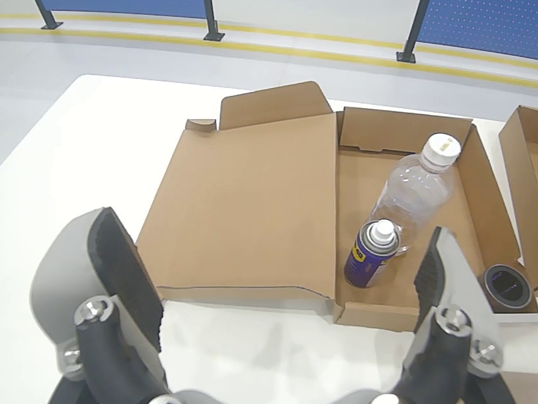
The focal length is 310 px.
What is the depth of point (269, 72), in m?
2.134
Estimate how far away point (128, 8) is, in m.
2.399
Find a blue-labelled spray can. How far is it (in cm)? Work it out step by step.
Pixel: (376, 242)
Edge pixels: (354, 243), (387, 260)
Size in pixels = sqrt((387 - 354)^2 + (260 - 243)^2) = 37 px
Physical size ≈ 3.9 cm
Depth = focal length * physical size / size in pixels = 310 * 3.9 / 37 = 32.7 cm
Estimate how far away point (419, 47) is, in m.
2.233
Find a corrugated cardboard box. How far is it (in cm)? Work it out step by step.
Pixel: (261, 204)
Edge pixels: (163, 179), (511, 229)
Size in pixels = sqrt((511 - 163)^2 + (229 - 179)^2) = 352 px
Physical size ≈ 49.3 cm
Depth = focal length * physical size / size in pixels = 310 * 49.3 / 352 = 43.4 cm
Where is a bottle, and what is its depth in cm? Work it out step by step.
Pixel: (419, 185)
Edge pixels: (393, 169), (439, 207)
Size in pixels = sqrt((439 - 393)^2 + (207 - 169)^2) = 60 px
Physical size ≈ 6.1 cm
Depth = focal length * physical size / size in pixels = 310 * 6.1 / 60 = 31.5 cm
